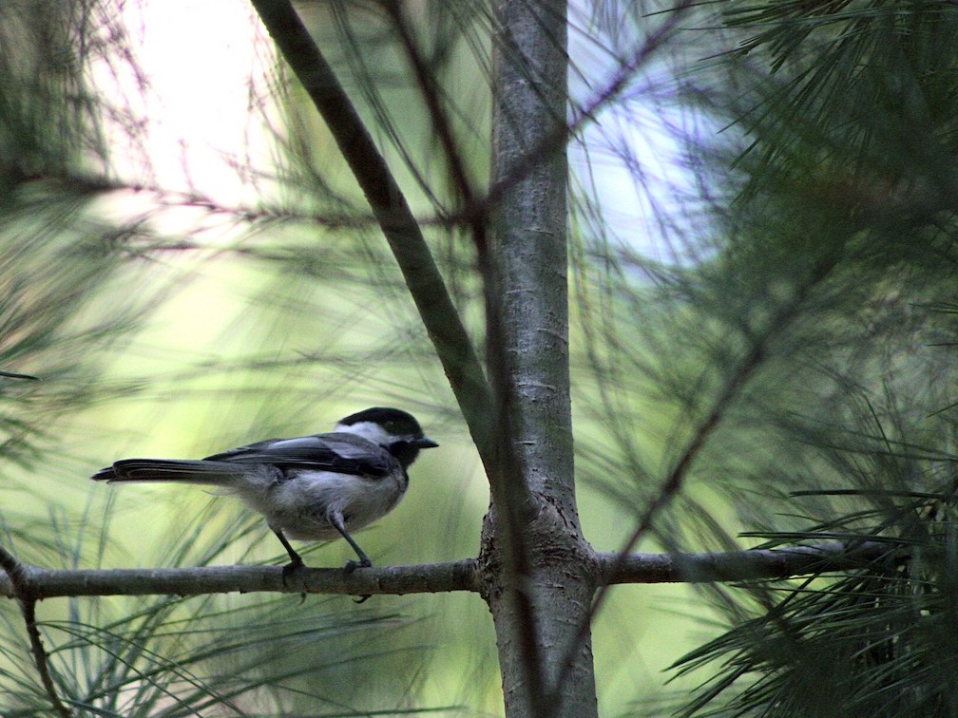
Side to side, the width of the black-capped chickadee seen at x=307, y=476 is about 5 cm.
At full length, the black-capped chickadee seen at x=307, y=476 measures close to 15 cm.
